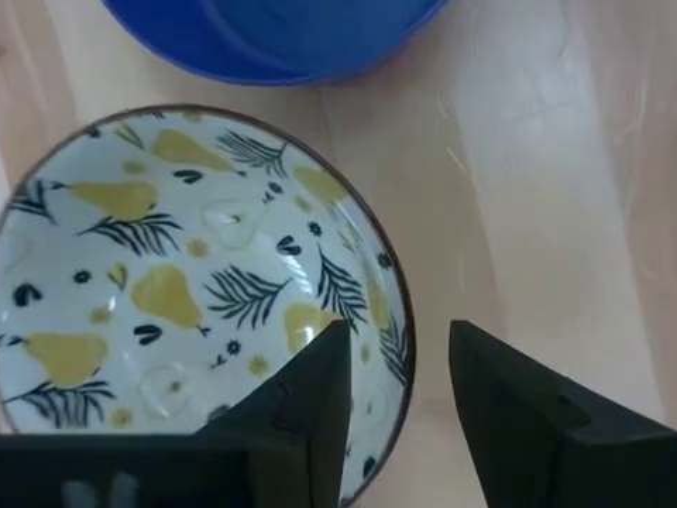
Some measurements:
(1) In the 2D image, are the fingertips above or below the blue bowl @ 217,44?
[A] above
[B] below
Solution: B
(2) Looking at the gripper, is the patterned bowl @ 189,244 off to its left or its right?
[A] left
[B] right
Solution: A
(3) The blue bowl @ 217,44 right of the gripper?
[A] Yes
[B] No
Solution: B
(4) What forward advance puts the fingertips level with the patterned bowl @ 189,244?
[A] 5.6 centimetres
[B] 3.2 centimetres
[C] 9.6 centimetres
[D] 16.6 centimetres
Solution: B
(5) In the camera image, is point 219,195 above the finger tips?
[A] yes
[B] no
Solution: A
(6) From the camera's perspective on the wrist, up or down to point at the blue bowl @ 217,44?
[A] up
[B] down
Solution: A
